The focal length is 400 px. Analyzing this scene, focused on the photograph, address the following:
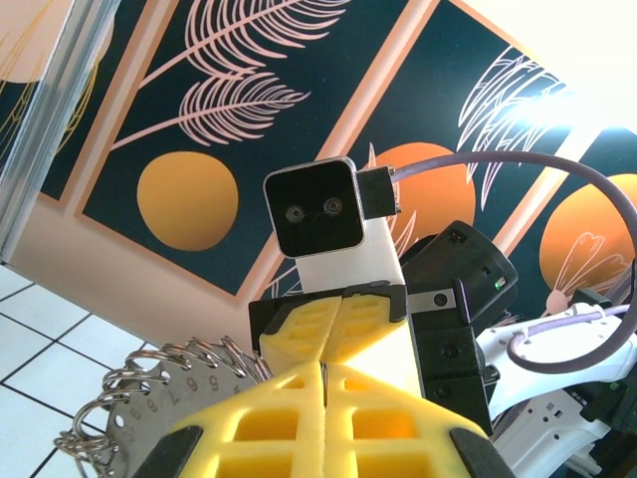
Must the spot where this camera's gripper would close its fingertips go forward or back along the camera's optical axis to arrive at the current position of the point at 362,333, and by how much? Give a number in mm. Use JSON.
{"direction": "forward", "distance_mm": 28}

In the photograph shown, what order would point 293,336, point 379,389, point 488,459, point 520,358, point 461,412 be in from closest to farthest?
point 488,459
point 379,389
point 293,336
point 461,412
point 520,358

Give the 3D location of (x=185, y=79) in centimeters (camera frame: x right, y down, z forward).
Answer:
(-21.4, -26.5, 64.1)

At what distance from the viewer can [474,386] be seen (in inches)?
6.72

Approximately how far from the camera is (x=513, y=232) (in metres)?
0.712

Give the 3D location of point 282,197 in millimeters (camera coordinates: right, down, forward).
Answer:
(-16, -21, 189)

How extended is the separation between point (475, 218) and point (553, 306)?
24.0 centimetres

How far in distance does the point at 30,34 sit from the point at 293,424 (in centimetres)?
68.9

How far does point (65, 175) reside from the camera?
2.223ft

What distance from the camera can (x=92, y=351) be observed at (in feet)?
1.896

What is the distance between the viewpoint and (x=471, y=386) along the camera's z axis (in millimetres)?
171

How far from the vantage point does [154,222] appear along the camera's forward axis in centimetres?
70.1

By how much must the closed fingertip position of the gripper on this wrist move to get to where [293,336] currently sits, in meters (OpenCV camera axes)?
(-0.009, -0.003, 0.036)

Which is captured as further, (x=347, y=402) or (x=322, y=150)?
(x=322, y=150)

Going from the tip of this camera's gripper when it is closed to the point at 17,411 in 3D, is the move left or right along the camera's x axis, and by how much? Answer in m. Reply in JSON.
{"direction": "left", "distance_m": 0.339}

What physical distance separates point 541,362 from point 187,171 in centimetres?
58.8

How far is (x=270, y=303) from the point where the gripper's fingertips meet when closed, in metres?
0.097

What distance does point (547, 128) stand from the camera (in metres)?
0.666

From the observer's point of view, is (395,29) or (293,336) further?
(395,29)

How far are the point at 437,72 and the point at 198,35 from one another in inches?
15.38

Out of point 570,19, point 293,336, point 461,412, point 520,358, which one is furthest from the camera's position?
point 570,19

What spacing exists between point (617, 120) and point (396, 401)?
80.9 cm

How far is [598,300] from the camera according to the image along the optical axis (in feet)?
1.275

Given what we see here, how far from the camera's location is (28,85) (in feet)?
1.921

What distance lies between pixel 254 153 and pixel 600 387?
0.567 metres

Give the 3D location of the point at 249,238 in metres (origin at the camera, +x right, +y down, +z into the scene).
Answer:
(-0.121, -0.005, 0.711)

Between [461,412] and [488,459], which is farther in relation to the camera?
[461,412]
